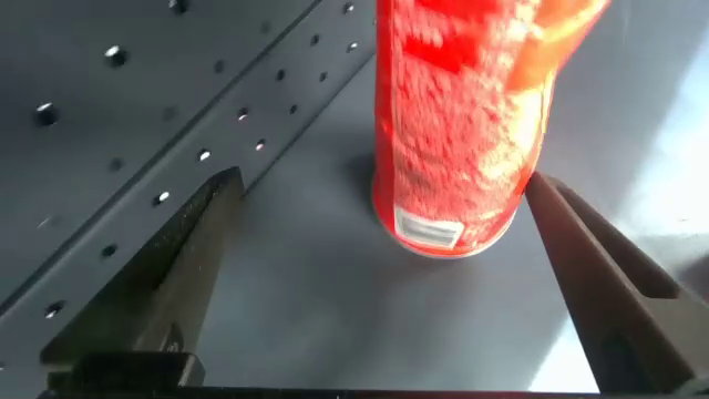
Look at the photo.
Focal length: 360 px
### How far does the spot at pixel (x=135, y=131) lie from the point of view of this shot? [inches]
4.6

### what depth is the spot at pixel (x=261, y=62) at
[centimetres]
14.8

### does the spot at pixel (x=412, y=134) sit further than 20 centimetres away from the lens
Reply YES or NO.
NO.

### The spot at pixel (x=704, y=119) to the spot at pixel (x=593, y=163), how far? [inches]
2.7

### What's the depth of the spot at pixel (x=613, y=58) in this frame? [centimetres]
21.0

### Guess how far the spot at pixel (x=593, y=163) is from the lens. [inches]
7.0

